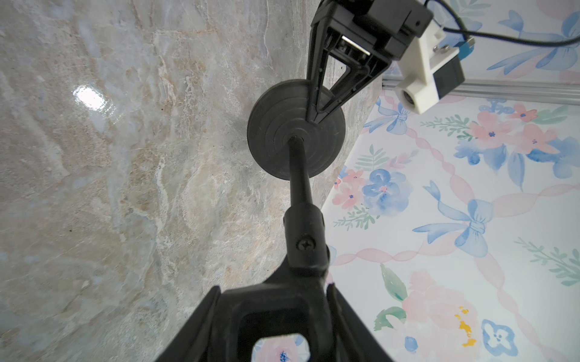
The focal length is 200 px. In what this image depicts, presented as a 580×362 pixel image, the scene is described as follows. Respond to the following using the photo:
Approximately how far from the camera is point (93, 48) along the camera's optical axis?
171 millimetres

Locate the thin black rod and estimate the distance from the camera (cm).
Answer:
(299,169), 17.3 cm

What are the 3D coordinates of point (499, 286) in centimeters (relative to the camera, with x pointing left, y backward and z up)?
(-50.3, -45.8, -22.1)

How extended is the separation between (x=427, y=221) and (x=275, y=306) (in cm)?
64.5

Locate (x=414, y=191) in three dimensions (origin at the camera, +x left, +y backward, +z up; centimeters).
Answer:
(-41.2, -60.9, -2.9)

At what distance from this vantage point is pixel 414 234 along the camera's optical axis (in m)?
0.57

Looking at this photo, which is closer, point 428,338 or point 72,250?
point 72,250

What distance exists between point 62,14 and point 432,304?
75.4 centimetres

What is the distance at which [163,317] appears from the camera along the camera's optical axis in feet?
1.05

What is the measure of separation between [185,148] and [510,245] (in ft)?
2.37

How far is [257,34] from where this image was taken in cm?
28.5

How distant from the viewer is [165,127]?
23.3 cm

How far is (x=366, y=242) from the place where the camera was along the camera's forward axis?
0.61 m

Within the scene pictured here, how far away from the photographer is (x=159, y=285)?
296 mm

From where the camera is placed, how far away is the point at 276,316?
78mm

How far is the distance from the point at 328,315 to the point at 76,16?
0.26 metres

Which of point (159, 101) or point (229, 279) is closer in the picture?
point (159, 101)

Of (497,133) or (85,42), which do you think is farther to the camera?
(497,133)
